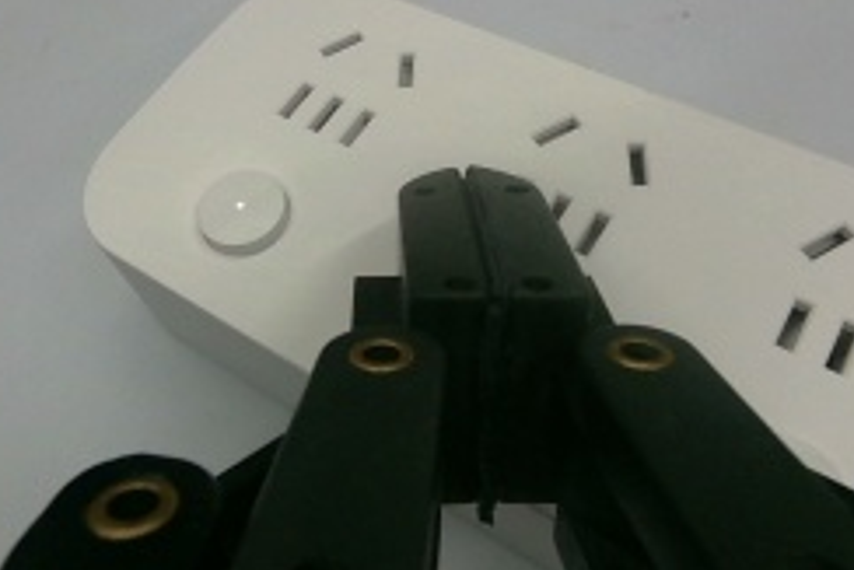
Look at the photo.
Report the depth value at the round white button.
Approximately 12.4 cm

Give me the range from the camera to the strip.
Approximately 11.1 cm

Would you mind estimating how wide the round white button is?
Approximately 1.6 cm

